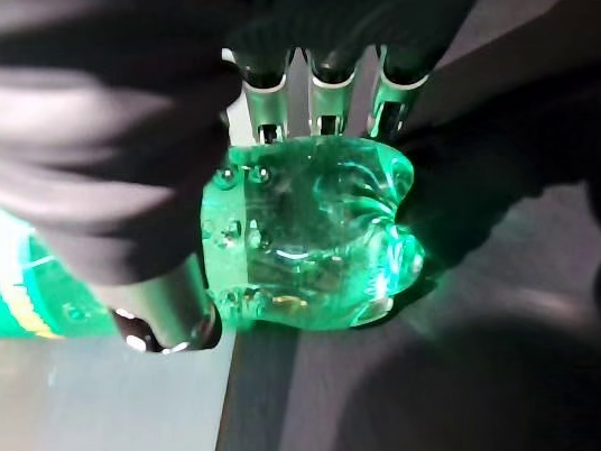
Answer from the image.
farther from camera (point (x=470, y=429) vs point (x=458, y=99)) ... point (x=458, y=99)
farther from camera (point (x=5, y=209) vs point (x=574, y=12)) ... point (x=574, y=12)
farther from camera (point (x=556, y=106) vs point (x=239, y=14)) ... point (x=556, y=106)
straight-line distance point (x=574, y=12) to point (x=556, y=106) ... 1.6 inches
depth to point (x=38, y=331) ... 5.1 inches
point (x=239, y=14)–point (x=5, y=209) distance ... 2.0 inches
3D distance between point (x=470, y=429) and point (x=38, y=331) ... 6.2 inches
